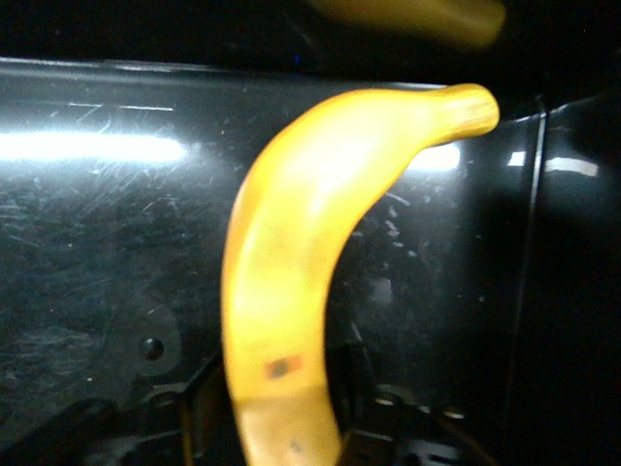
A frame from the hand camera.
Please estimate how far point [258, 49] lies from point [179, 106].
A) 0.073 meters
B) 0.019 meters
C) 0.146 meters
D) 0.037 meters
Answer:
D
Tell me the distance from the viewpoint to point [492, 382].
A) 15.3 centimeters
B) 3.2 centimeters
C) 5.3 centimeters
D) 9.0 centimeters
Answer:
A
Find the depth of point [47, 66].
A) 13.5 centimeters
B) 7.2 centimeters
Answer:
A
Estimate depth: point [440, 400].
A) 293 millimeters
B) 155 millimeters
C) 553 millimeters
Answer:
B
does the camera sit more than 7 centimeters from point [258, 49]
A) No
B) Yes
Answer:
B
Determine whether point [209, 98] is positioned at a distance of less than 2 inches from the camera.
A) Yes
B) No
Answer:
B
